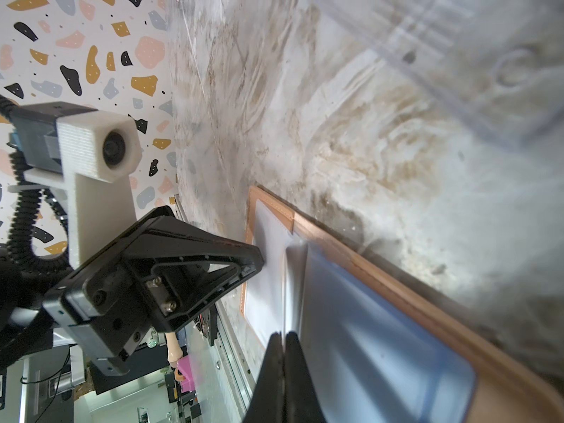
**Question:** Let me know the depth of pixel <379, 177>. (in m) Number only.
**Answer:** 0.081

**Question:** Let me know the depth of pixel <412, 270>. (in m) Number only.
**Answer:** 0.074

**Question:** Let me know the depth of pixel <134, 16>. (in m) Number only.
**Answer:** 0.487

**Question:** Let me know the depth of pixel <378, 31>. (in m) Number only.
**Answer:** 0.075

